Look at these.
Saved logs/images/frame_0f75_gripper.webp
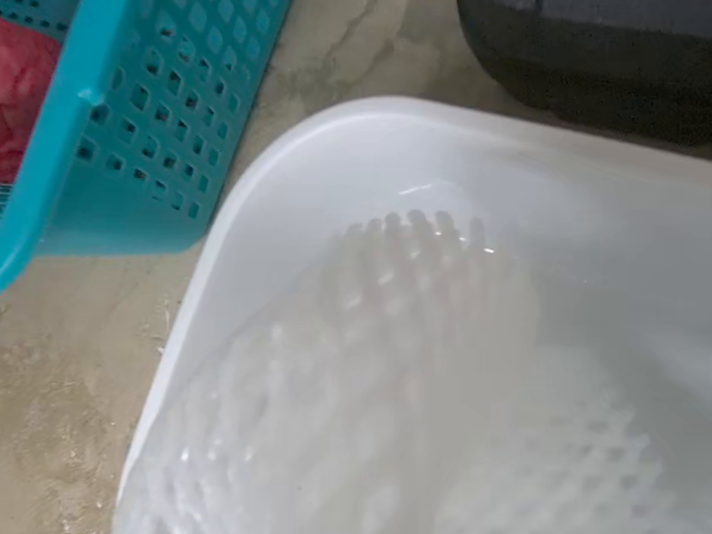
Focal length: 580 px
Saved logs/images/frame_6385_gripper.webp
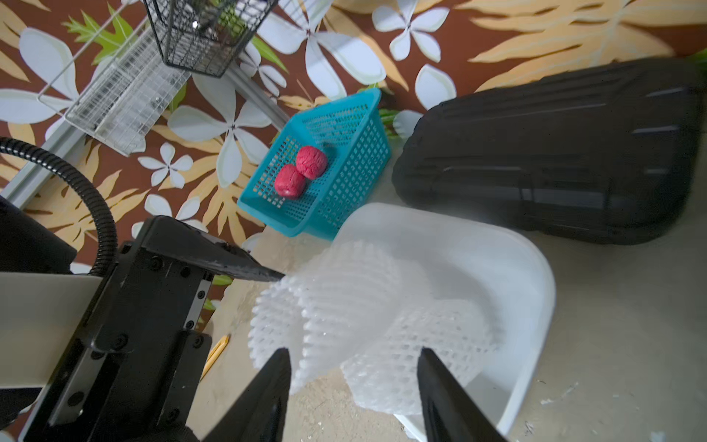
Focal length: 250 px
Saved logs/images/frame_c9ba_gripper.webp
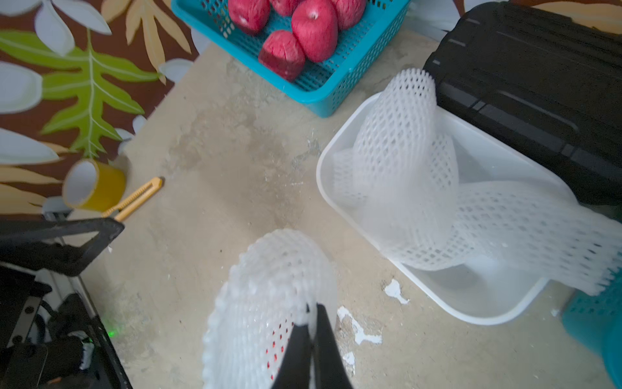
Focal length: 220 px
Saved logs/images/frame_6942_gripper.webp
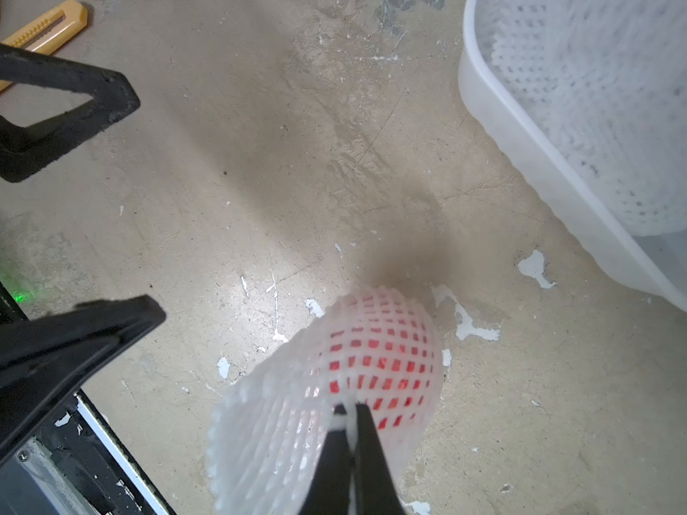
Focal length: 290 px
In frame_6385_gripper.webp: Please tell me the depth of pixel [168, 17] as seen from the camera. 22.6 cm
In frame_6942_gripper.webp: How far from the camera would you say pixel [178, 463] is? 27.3 cm
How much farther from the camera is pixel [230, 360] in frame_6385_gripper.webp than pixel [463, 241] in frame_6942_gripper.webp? 25.7 cm
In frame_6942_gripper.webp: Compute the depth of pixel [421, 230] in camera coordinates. 23.4 cm
